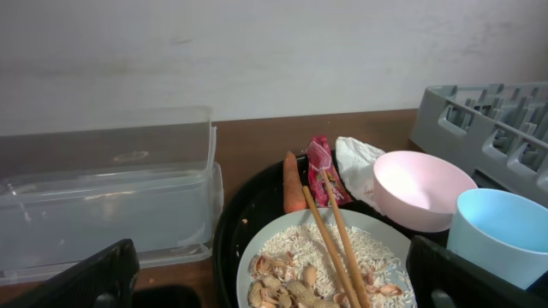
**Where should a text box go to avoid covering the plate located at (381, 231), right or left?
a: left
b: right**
a

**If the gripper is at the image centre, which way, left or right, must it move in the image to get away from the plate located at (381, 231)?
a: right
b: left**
b

